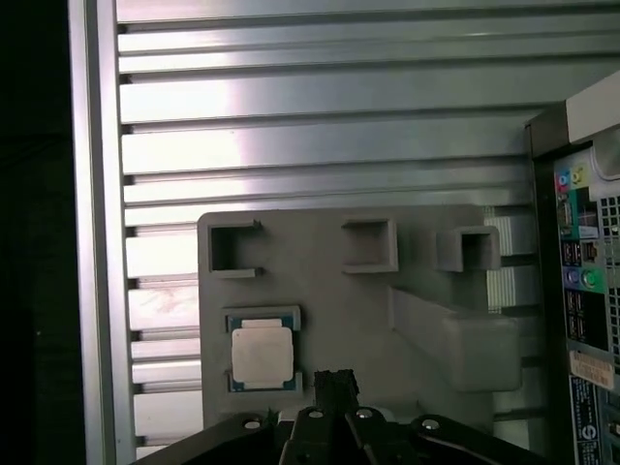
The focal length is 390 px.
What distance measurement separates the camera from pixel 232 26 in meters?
0.300

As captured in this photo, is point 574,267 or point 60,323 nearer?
point 574,267

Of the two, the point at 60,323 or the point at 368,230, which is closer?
the point at 368,230

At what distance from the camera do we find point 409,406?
0.286 m

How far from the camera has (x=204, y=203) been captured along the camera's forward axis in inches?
11.62

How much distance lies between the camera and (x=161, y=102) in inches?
11.66

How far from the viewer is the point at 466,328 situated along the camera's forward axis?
5.93 inches

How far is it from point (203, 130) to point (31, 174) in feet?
3.610

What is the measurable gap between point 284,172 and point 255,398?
0.171 m

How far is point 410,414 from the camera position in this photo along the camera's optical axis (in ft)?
0.922

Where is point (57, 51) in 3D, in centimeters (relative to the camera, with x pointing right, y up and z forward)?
(-73.7, 54.6, 111.3)

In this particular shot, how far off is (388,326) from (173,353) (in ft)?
0.539

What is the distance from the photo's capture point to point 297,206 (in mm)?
296

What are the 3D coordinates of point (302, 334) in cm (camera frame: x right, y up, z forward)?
(-0.5, -7.2, 28.6)

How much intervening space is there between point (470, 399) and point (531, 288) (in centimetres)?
9.9

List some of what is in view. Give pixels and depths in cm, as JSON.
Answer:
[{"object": "cpu", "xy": [262, 355], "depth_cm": 27.0}]

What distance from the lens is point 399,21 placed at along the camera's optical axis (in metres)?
0.302
